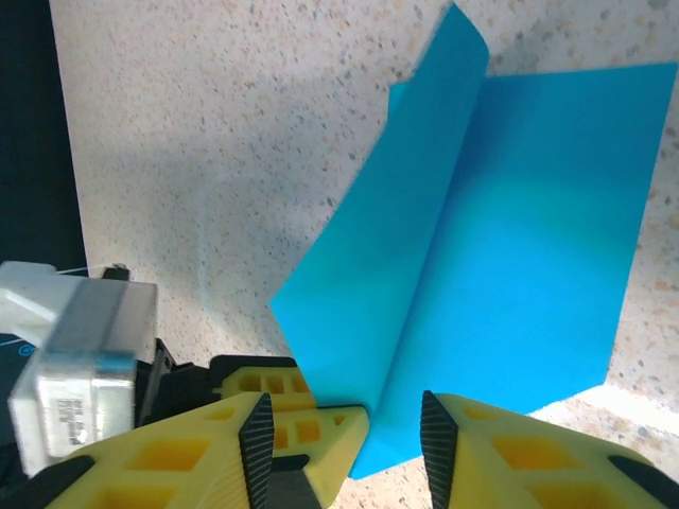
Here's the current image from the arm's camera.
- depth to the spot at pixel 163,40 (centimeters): 30.8
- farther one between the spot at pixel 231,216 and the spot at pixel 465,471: spot at pixel 231,216
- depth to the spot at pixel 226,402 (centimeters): 8.3
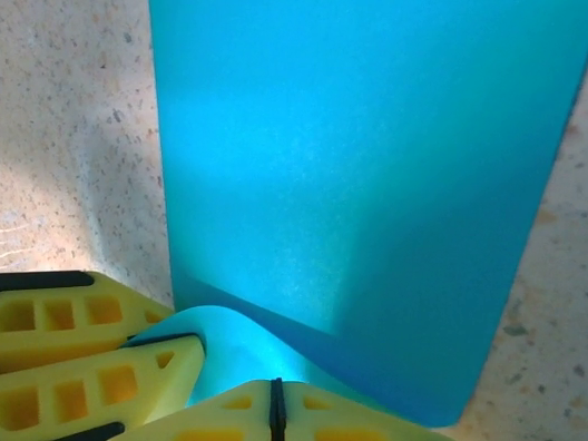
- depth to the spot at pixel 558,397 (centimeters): 6.8
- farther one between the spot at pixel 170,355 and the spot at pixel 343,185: spot at pixel 170,355
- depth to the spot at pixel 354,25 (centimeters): 7.6
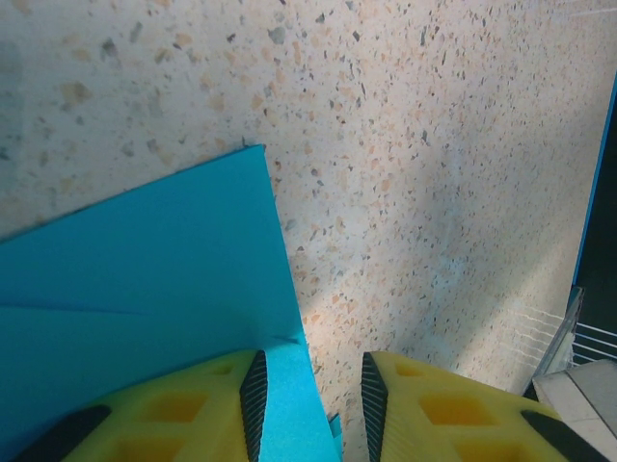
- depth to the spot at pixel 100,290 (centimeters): 6.4
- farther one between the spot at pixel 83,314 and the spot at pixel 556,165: spot at pixel 556,165
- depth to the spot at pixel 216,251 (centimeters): 7.9
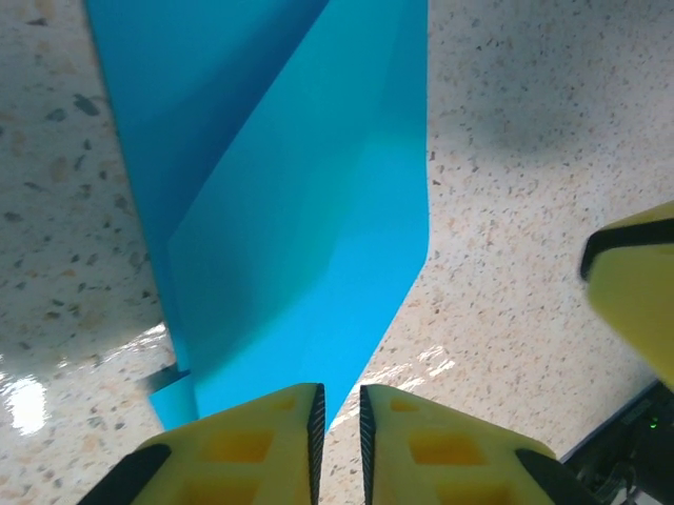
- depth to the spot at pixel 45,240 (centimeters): 8.9
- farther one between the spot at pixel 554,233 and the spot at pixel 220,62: spot at pixel 554,233
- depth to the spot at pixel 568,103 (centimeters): 18.0
